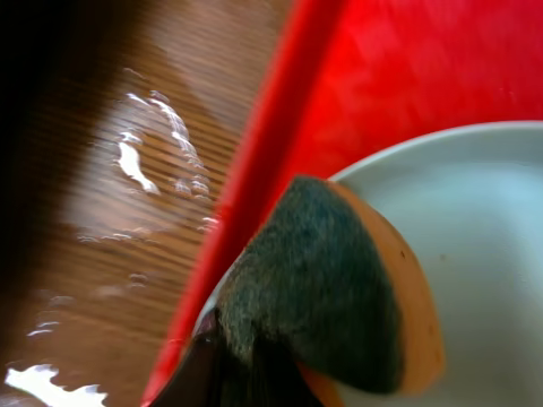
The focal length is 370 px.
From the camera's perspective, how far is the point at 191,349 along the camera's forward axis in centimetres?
7.1

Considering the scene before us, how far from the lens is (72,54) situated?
11.4cm

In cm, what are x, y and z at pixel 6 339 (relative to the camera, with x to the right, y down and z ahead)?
(-8.6, 4.4, 11.1)

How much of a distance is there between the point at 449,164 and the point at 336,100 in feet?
0.129

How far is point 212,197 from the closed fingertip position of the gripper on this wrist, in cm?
4.3

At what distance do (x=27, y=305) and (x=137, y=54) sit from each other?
8.9cm

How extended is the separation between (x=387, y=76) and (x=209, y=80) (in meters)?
0.056

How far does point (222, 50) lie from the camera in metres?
0.118

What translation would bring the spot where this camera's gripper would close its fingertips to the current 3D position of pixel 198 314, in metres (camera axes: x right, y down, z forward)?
(-0.013, -0.001, 0.014)

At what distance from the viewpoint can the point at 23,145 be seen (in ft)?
0.368

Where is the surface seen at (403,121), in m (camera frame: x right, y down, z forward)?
(0.041, -0.026, 0.119)

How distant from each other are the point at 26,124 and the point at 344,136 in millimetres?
102

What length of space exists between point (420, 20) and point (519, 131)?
46mm

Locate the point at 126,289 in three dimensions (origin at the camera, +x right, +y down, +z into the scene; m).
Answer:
(-0.047, 0.028, 0.114)

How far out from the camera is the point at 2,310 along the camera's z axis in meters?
0.111

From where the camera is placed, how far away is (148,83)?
11.6 cm

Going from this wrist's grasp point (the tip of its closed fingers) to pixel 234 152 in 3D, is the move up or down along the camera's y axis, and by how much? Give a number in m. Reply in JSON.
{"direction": "up", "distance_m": 0.051}

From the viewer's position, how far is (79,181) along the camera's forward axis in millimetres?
114

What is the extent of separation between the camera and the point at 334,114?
0.386 ft

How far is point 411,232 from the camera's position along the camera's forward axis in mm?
114

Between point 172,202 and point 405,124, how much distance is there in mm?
78

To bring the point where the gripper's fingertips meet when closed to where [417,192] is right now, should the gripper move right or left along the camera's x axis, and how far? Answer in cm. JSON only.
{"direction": "right", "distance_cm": 5.3}
